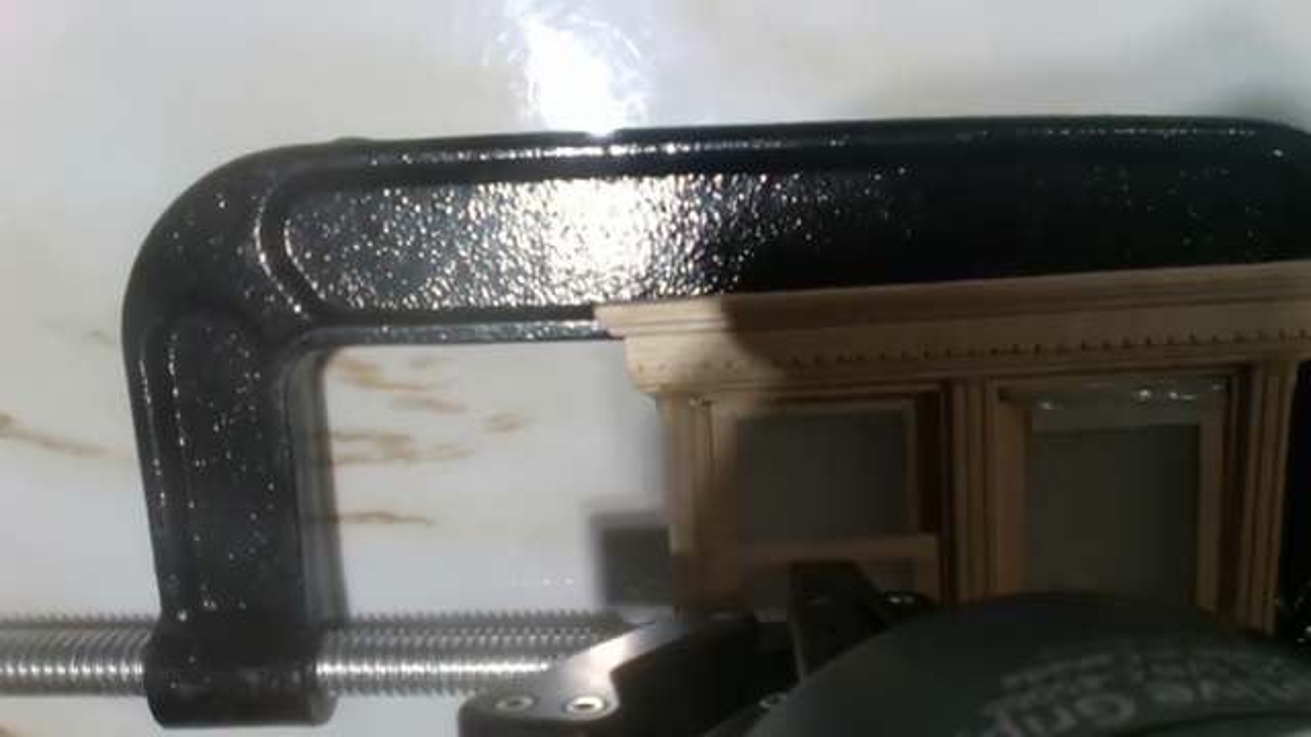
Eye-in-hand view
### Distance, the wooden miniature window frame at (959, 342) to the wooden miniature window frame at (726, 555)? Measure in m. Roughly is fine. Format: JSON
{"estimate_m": 0.07}

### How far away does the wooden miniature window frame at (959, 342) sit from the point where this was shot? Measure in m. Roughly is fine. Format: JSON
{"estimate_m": 0.19}

